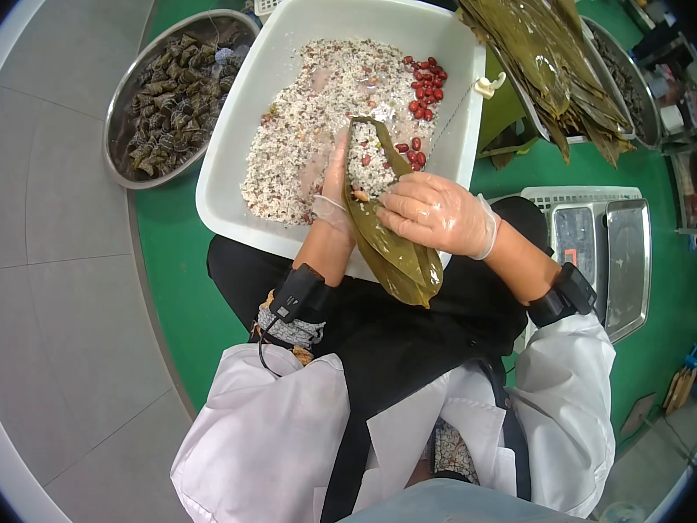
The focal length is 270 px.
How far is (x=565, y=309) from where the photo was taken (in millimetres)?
247

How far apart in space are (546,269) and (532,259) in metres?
0.02

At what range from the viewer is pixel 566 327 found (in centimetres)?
23.3

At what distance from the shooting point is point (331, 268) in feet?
1.06

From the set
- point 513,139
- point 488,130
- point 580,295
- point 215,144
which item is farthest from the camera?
point 513,139

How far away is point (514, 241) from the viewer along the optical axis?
10.58 inches

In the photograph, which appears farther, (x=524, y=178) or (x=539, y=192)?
(x=524, y=178)

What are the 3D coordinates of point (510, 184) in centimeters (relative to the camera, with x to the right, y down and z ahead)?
(57.5, -26.8, 79.4)

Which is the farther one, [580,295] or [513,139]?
[513,139]

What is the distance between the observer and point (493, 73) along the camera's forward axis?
0.32 metres

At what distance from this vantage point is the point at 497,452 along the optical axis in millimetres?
130

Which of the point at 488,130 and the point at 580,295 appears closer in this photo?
the point at 580,295

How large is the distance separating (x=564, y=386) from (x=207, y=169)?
0.54 m

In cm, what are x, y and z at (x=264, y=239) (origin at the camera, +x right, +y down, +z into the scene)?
(-11.9, -3.1, 36.7)

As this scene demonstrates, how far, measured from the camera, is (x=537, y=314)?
276 millimetres

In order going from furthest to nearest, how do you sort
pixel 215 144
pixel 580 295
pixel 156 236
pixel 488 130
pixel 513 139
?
pixel 156 236
pixel 513 139
pixel 488 130
pixel 215 144
pixel 580 295

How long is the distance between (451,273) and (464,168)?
7.04 inches

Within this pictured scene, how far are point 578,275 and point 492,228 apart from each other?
0.12 meters

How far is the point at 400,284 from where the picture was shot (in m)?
0.29

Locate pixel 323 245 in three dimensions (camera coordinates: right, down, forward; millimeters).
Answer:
(-29, -19, 318)

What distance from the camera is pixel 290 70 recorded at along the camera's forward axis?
45.6 cm

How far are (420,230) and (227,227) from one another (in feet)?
0.91

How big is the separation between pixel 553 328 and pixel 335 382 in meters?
0.26
